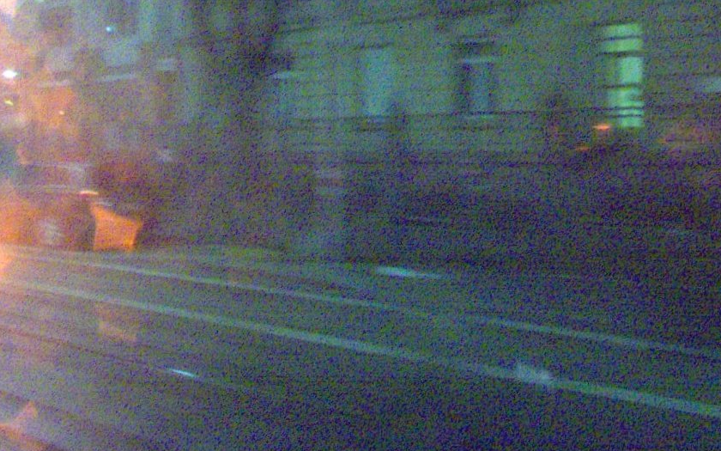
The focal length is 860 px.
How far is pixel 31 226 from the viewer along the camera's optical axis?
46.0 ft

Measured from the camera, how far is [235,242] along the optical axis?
45.5 ft

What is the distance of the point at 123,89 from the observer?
95.4 ft

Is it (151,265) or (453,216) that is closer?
(151,265)

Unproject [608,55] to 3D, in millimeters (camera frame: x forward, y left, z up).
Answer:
(20987, -5945, 4014)

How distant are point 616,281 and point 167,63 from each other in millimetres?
20762

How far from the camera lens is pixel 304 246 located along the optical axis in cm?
1243

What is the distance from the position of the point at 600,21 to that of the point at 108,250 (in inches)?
466

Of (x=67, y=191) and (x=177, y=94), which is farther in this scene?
(x=177, y=94)

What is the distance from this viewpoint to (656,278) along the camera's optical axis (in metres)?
10.0

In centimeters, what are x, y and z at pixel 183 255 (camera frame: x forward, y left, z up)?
(1197, 251, -41)

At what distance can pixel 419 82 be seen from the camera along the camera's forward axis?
21.9m

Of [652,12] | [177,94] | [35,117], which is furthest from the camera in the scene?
[35,117]

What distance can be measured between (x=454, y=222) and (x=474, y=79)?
8.56 meters

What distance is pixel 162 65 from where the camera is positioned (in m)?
27.7

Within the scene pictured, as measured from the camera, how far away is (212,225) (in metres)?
16.2

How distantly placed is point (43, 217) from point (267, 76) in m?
4.57

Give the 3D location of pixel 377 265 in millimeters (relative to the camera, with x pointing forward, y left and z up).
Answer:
(10987, -185, -477)

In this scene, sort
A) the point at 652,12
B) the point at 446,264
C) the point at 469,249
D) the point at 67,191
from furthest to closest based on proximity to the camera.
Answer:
1. the point at 652,12
2. the point at 67,191
3. the point at 469,249
4. the point at 446,264

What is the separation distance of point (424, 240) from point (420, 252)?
1302 millimetres

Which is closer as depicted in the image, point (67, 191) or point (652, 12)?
point (67, 191)

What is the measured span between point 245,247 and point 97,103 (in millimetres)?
20254

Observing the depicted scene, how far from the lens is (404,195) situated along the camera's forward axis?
15310mm
